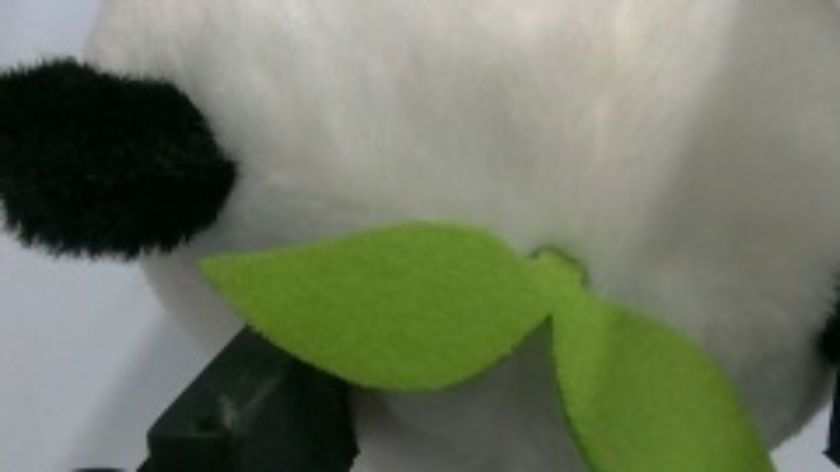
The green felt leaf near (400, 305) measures 15 mm across.
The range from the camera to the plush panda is 84 mm.
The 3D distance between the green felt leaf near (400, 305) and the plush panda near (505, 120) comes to 26 mm.
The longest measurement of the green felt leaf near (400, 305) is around 26 mm.
